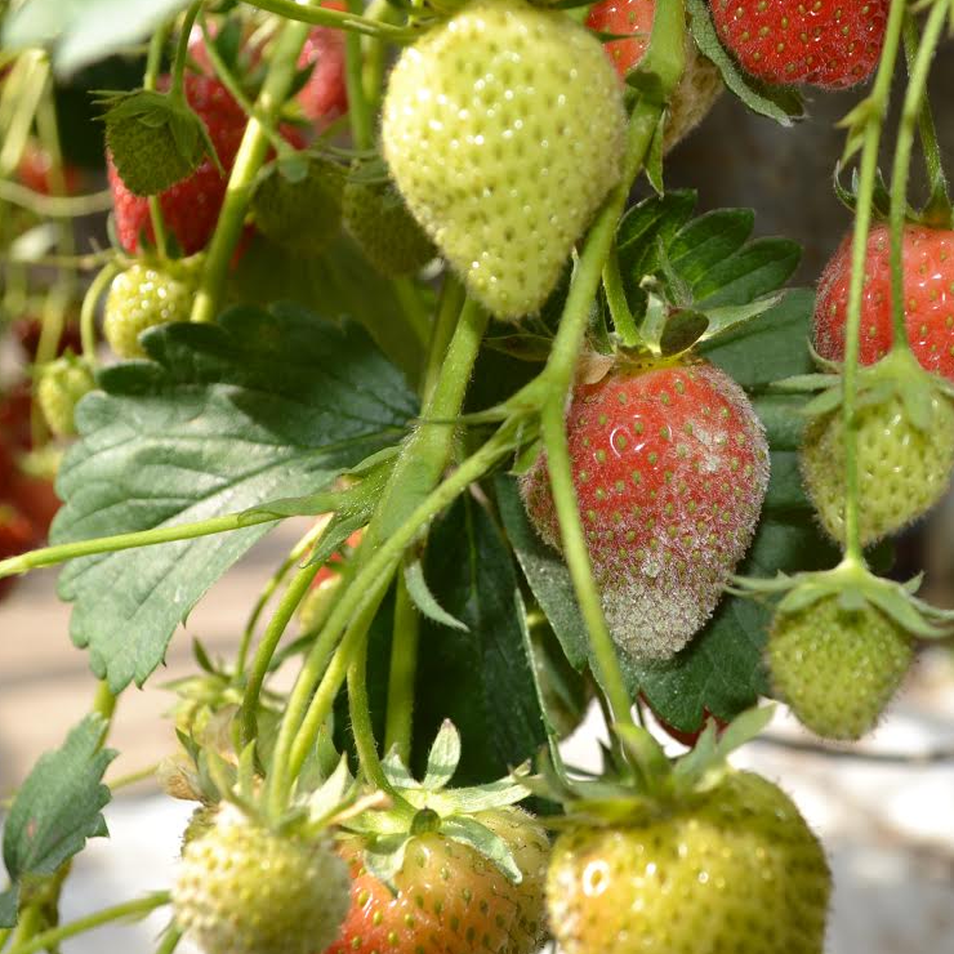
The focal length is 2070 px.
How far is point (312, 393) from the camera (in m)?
0.299
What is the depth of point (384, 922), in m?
0.236
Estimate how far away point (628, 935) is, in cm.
21.0
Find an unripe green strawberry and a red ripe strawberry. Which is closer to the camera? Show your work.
Unripe green strawberry: at (506, 143), depth ≈ 21.1 cm
Red ripe strawberry: at (658, 494), depth ≈ 24.3 cm
Comparison: 21.1 < 24.3
Answer: unripe green strawberry
